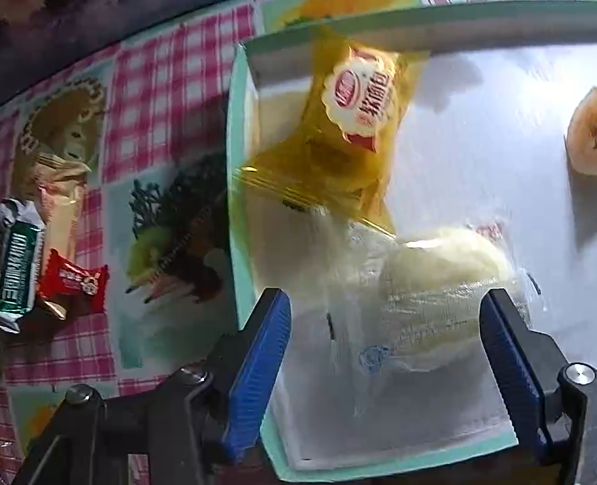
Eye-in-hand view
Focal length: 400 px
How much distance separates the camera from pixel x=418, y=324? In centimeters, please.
14.1 cm, roughly.
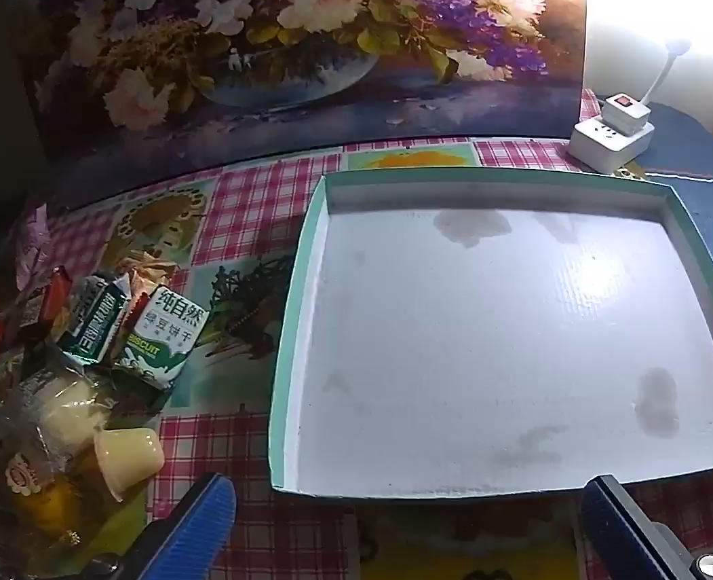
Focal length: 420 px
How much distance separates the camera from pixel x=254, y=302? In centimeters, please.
29.3 cm, roughly.
